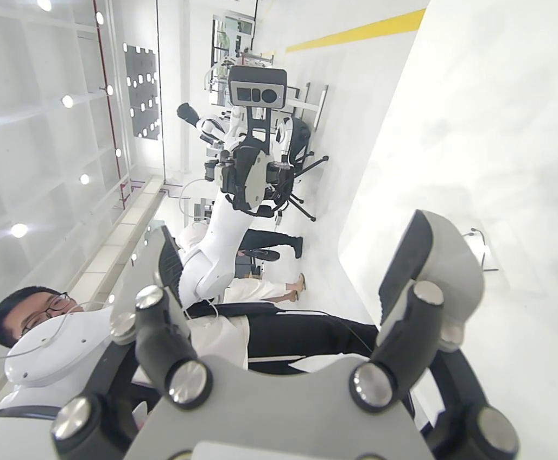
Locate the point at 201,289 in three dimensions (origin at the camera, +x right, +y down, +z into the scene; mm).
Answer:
(-173, 130, 556)

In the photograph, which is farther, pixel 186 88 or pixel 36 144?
pixel 186 88

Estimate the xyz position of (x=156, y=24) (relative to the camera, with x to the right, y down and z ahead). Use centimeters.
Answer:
(-288.6, -486.2, 538.7)

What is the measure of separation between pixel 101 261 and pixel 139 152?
2908 millimetres

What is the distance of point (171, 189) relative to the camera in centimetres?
644.9

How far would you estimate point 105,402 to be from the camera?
0.227 feet

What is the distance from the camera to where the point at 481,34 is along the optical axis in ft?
0.993

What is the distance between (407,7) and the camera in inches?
53.23

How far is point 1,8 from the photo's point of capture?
3.207m

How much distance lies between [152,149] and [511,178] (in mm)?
7323

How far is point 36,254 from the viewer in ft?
13.830

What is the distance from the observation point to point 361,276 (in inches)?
21.23

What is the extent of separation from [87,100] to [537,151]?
6830 mm

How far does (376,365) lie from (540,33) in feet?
1.313

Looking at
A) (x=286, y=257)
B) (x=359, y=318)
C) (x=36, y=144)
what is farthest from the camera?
(x=36, y=144)

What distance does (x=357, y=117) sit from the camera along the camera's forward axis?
185.4 centimetres

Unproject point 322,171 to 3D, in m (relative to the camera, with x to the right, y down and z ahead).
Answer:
(0.455, -0.622, 2.496)

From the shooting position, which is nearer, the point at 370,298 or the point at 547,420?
the point at 547,420

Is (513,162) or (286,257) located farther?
(286,257)

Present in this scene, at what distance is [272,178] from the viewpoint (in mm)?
276

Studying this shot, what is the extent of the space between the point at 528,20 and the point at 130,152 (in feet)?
24.605

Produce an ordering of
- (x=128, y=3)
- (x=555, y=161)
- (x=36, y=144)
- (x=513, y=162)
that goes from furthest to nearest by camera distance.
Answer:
(x=128, y=3) → (x=36, y=144) → (x=513, y=162) → (x=555, y=161)

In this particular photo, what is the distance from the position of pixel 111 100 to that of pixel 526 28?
24.360 feet
